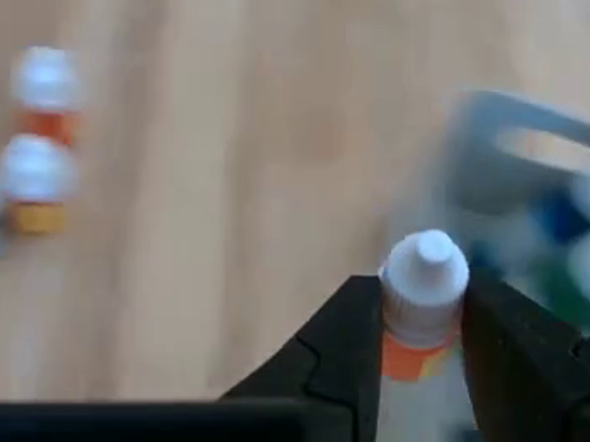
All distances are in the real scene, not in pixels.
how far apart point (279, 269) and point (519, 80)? about 235 mm
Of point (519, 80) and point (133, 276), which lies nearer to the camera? point (133, 276)
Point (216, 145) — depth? about 267 mm
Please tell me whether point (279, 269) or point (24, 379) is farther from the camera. point (279, 269)
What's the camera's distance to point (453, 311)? about 96 mm
